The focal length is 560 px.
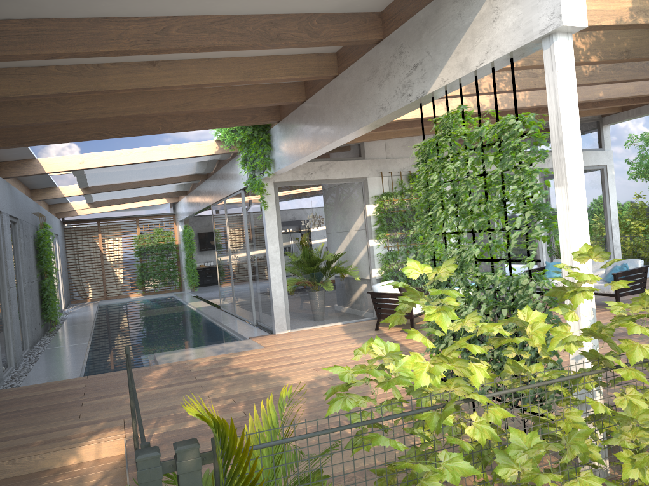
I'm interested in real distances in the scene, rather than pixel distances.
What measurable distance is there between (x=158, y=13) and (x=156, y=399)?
3.96m

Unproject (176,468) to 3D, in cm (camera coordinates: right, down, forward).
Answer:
(-53, 80, 200)

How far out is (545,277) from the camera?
381 centimetres

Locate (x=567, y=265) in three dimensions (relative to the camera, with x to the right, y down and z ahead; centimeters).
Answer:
(124, 12, 288)

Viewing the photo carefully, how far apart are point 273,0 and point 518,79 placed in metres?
4.02

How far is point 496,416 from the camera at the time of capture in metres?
2.50

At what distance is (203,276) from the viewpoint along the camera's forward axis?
23818 millimetres

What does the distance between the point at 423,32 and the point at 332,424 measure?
11.1ft

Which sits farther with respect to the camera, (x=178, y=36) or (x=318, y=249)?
(x=318, y=249)

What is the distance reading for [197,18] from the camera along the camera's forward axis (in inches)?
185

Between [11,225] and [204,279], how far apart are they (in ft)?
45.3

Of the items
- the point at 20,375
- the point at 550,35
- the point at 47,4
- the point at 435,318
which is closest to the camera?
the point at 435,318

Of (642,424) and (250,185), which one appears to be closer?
(642,424)

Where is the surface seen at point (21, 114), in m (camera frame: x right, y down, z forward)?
(-3.35, -1.42, 6.22)

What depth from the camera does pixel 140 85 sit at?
560cm

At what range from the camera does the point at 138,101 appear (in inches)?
262

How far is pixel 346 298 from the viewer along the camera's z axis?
1034cm

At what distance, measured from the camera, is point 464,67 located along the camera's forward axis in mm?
4151

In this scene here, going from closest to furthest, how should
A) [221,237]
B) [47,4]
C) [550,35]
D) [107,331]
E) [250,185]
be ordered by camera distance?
1. [550,35]
2. [47,4]
3. [250,185]
4. [107,331]
5. [221,237]

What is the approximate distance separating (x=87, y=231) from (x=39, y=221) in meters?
8.21

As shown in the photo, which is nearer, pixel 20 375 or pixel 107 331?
pixel 20 375

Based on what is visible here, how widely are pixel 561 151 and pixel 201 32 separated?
3.03 meters

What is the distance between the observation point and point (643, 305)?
2780mm
